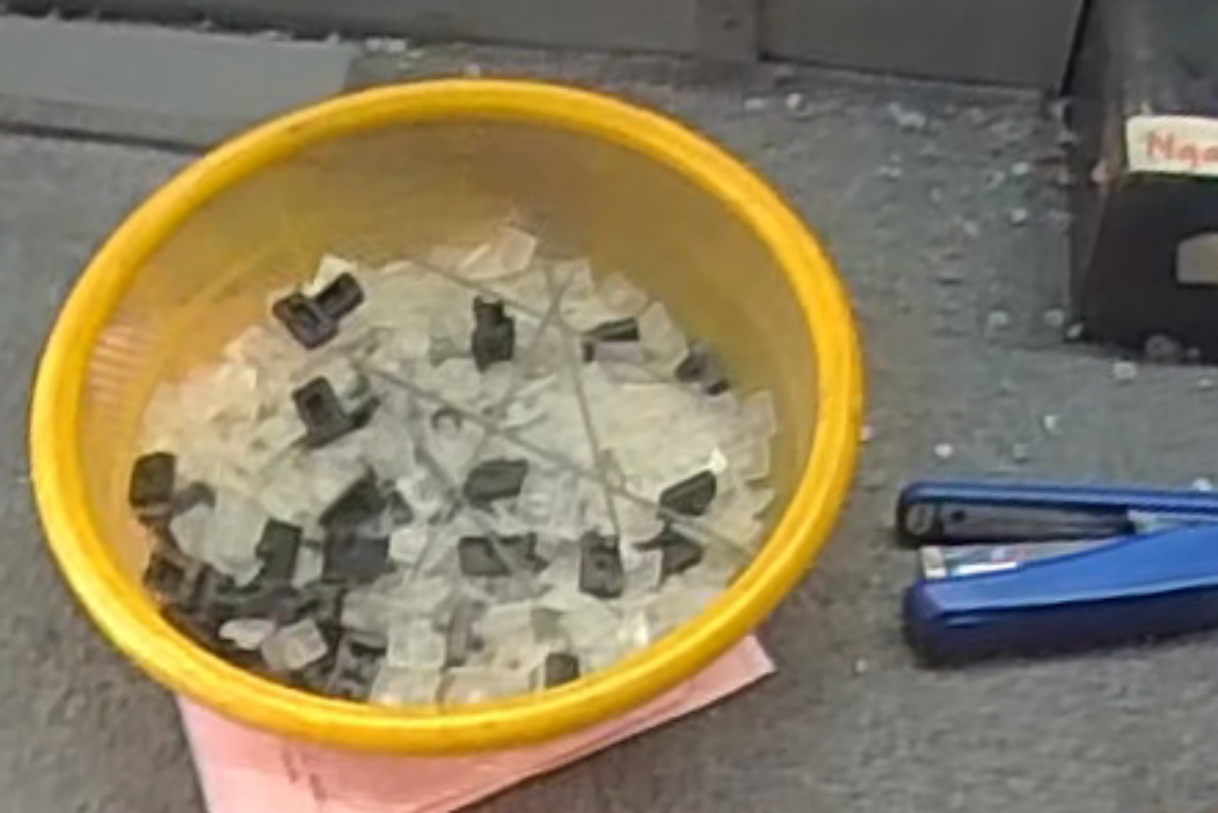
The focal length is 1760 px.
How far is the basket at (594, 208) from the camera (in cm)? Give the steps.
Opposite edges: (29, 416), (865, 416)
True span ≈ 25.7 cm
Span in pixels = 865 − 29 = 836 px
Distance from the camera = focal length × true span ÷ span in pixels = 1760 × 25.7 ÷ 836 = 54.1 cm
